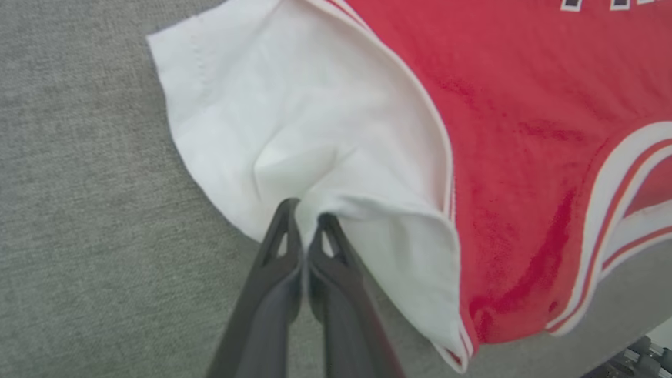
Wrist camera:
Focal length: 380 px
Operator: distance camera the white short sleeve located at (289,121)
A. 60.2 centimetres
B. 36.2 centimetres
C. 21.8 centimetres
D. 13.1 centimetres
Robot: D
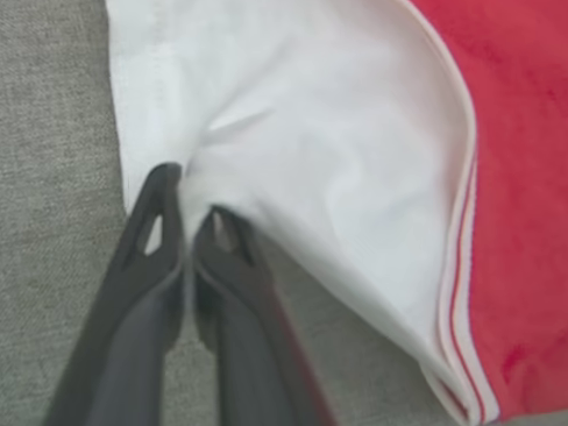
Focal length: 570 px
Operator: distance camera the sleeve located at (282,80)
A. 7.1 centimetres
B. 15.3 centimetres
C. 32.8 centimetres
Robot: B
